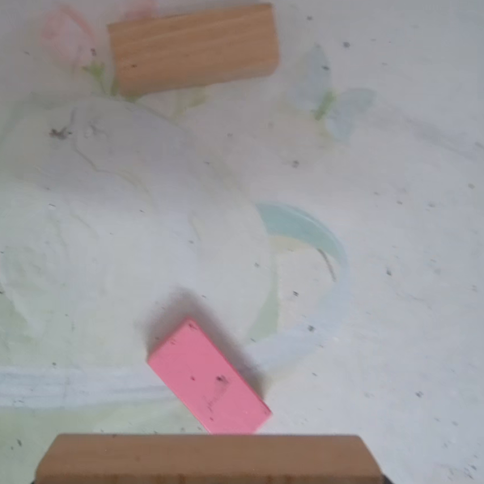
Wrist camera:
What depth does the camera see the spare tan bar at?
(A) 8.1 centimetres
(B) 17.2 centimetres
B
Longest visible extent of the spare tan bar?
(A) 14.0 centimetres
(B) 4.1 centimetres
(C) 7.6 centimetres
C
